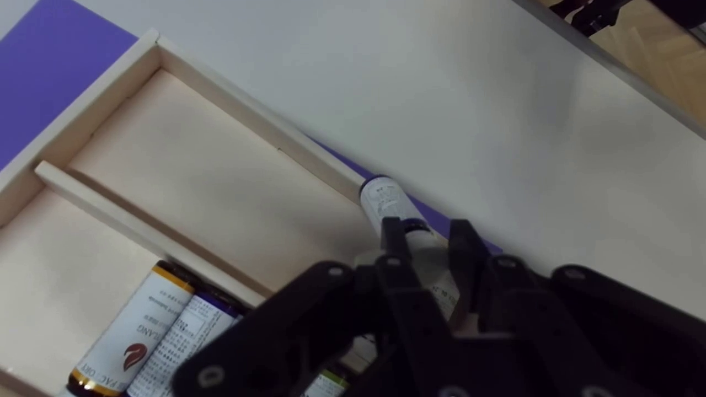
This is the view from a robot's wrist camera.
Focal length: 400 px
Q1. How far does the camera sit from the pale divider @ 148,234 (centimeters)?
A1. 19.2 centimeters

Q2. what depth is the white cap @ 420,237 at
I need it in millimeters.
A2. 170 millimeters

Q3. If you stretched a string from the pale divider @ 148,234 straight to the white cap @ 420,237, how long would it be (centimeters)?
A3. 12.8 centimeters

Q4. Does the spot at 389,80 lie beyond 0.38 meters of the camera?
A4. No

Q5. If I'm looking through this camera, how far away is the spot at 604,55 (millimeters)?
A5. 401 millimeters

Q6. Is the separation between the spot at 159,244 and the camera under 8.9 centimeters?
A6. No

